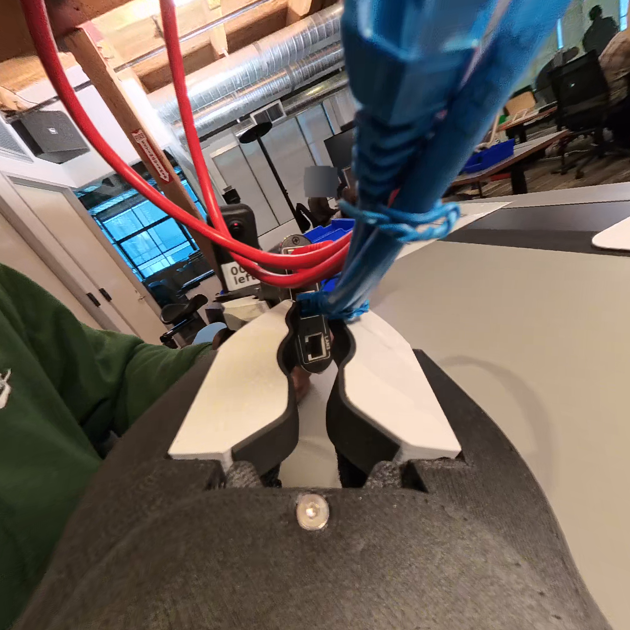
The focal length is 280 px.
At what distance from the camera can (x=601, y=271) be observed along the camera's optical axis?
0.254m

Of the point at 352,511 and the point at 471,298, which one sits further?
the point at 471,298

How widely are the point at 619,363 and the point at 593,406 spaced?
0.134ft

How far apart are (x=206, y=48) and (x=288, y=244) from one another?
573.6cm

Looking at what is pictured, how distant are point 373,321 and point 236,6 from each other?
535.9 cm

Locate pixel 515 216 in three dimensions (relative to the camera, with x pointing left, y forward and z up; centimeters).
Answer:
(-33.4, 46.2, 16.3)

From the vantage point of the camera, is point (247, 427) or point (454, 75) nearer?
point (454, 75)

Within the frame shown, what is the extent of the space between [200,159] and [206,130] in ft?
19.104

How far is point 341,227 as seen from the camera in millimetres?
615

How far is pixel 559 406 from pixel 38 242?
360.3cm

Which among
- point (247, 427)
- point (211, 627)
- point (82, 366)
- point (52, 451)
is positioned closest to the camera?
point (211, 627)

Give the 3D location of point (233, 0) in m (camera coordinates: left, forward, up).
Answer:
(0.995, 3.531, 3.883)

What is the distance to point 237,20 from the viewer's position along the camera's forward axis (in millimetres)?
3918

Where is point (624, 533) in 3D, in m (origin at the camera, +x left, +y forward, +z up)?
(-0.129, 0.113, -0.091)

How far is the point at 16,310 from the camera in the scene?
303 millimetres

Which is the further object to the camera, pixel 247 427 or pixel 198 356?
pixel 198 356

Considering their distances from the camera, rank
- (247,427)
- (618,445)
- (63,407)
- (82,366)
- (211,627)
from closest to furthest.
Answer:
(211,627) → (247,427) → (618,445) → (63,407) → (82,366)

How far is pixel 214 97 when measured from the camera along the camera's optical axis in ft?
13.359

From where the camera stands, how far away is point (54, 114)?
128.51 inches

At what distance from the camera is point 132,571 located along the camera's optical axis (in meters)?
0.043

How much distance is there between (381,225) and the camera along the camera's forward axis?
6.7 centimetres

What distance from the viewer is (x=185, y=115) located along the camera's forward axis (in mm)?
122

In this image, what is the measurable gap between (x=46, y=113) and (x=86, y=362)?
14.954 ft
